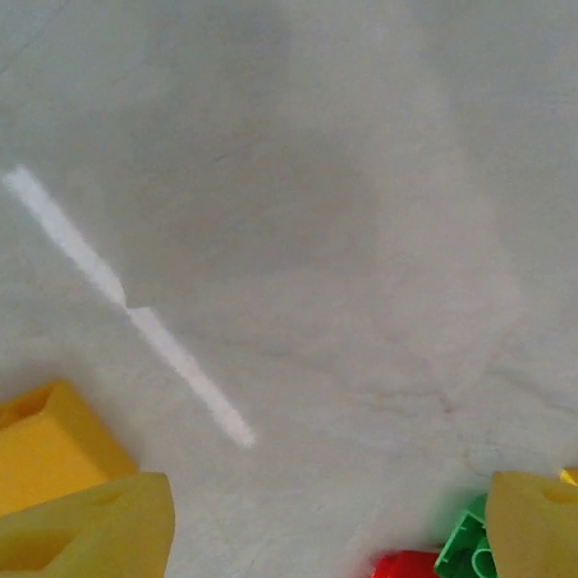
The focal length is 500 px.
Which would be the incorrect pick if the instruction was 'take the one on the left in this view', the lone yellow brick at (x=27, y=448) or the green brick at (x=472, y=556)? the green brick
Suppose the green brick at (x=472, y=556) gets towed away from the lone yellow brick at (x=27, y=448). Which side of the green brick at (x=472, y=556) is at the front, left or right? right
